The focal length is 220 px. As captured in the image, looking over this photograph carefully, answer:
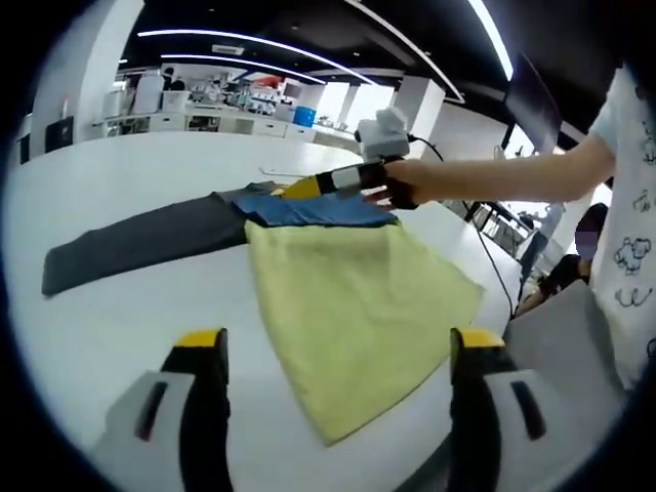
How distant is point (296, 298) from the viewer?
0.206 meters

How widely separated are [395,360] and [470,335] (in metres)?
0.108

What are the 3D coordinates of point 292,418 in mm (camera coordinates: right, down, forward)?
(-31, 125, 109)

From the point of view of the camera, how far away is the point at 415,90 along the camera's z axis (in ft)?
11.819

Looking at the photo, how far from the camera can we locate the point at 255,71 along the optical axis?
460.7 cm

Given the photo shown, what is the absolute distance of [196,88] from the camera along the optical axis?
12.573ft

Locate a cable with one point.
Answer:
(492, 267)

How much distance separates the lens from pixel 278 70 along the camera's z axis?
16.195 feet

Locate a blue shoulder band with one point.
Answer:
(302, 210)

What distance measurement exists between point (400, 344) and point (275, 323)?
0.125 meters

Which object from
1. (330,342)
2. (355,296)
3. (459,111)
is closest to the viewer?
(330,342)

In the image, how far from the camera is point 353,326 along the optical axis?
0.199 metres

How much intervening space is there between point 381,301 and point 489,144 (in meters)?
5.378

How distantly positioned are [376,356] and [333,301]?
7.3 cm

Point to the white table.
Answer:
(154,308)

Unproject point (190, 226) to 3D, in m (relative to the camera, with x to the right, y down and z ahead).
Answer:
(-0.196, -0.018, 0.239)

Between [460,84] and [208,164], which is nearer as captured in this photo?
[208,164]

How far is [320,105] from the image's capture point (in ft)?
20.493

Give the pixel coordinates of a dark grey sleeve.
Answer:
(133, 246)

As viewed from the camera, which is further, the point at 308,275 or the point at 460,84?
the point at 460,84

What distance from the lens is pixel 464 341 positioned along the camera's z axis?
86 mm
